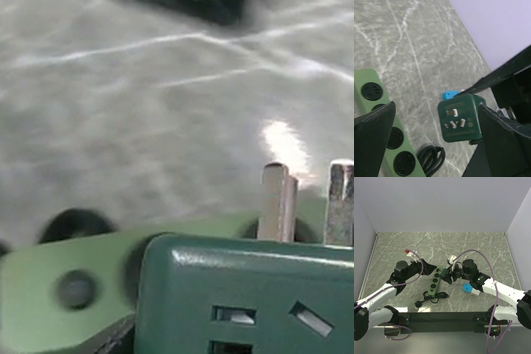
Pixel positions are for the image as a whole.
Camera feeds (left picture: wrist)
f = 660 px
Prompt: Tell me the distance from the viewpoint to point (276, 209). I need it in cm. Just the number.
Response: 14

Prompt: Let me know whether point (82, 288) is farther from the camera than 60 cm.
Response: No

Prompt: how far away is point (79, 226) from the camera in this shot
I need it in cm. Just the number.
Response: 33

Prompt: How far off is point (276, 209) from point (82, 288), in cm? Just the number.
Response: 14

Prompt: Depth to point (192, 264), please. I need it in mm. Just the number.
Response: 123

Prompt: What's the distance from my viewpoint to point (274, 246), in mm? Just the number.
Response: 121

